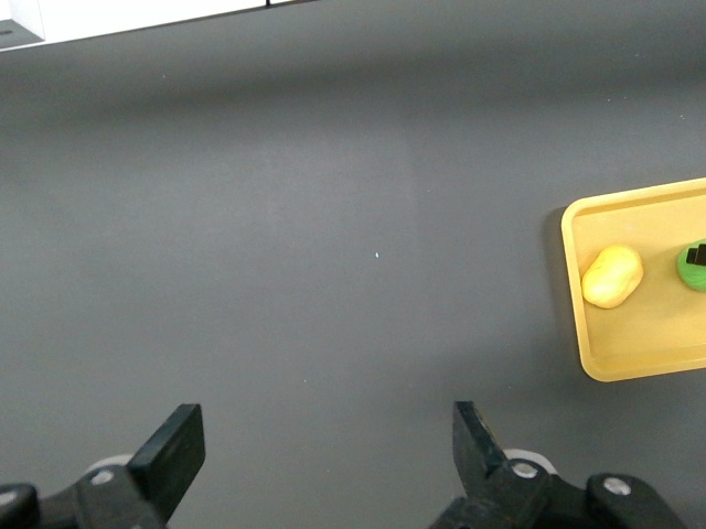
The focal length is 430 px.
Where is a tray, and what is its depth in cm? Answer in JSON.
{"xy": [653, 335], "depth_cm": 62.0}
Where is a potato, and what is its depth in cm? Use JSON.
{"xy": [613, 276], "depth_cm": 57.2}
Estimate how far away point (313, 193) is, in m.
0.64
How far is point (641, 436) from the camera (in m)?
0.63
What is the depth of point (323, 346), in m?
0.65
